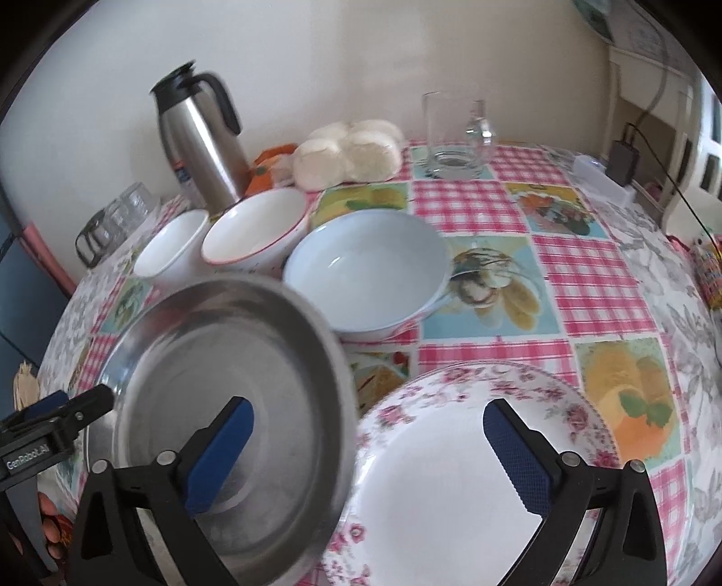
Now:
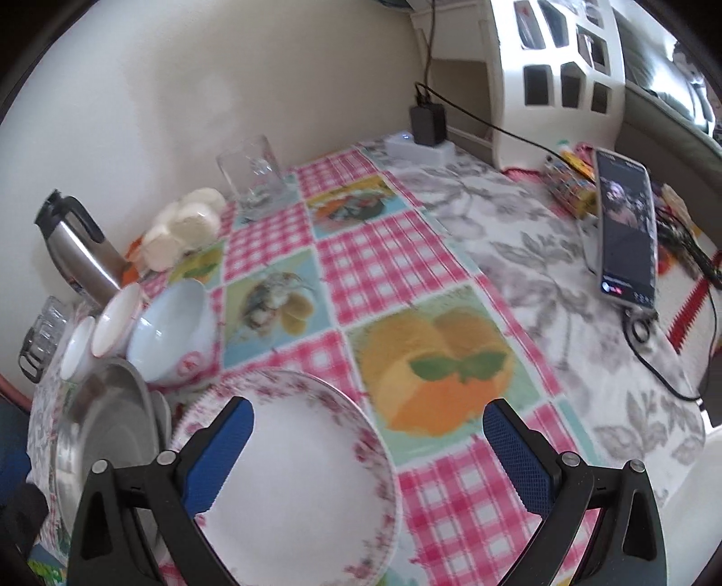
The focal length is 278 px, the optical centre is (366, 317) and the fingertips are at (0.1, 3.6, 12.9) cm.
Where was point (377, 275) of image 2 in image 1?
[594, 296]
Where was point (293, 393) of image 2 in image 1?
[536, 398]
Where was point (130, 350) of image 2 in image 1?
[288, 269]
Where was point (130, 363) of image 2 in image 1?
[289, 289]
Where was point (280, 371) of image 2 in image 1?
[535, 370]
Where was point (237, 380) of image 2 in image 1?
[480, 367]
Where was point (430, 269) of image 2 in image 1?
[632, 310]
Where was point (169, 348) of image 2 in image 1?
[351, 287]
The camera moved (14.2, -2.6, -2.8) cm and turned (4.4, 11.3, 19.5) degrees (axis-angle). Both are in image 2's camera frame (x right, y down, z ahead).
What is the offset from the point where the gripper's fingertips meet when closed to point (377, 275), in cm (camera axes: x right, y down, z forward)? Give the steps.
In image 1: (594, 296)
Lens distortion: too large to triangulate
Estimated depth ≈ 25.7 cm
Right of the camera = (x − centre x) × depth ÷ focal length = (377 − 366) × 25.7 ÷ 278 = 1.0 cm
Down from the camera = (y − centre y) × depth ÷ focal length = (275 − 317) × 25.7 ÷ 278 = -3.9 cm
From the fingertips = (right, down, depth) − fingertips = (1.0, -3.9, 25.7) − (0.1, 3.6, 12.9) = (0.9, -7.5, 12.8) cm
If I closed now, would that point be between the fingertips? no
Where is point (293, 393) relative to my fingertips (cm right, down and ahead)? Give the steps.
In image 1: (536, 398)
Lens distortion: too large to triangulate
Estimated depth ≈ 18.8 cm
Right of the camera ≈ -5.2 cm
Down from the camera ≈ 5.4 cm
From the fingertips = (right, down, depth) − fingertips = (-5.2, 5.4, 18.8) − (0.1, 3.6, 12.9) = (-5.3, 1.8, 5.9) cm
If I closed now, would that point be between the fingertips? no
